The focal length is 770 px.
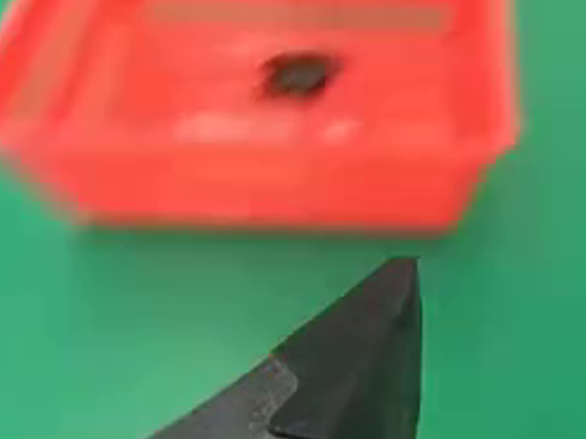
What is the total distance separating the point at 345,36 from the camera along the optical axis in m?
0.30

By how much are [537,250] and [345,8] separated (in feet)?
0.40

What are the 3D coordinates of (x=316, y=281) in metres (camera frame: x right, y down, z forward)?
(0.008, 0.018, 0.239)

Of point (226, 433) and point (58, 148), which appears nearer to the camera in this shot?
point (226, 433)

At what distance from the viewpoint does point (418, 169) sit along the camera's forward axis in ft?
0.68

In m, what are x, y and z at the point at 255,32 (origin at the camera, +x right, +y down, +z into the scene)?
(-0.014, -0.073, 0.302)

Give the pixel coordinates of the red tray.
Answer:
(62,110)

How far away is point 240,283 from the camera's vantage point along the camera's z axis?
24.1 centimetres

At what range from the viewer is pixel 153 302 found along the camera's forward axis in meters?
0.24

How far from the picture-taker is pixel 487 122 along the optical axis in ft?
0.69

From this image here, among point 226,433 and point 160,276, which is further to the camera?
point 160,276

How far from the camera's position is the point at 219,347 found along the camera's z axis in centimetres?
22.8

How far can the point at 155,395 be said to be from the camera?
221 mm

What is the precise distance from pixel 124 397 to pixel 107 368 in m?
0.01

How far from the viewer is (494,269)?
0.23 meters

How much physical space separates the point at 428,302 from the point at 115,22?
15.6 centimetres

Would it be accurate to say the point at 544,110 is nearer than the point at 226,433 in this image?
No

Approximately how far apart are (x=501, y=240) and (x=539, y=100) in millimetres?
66
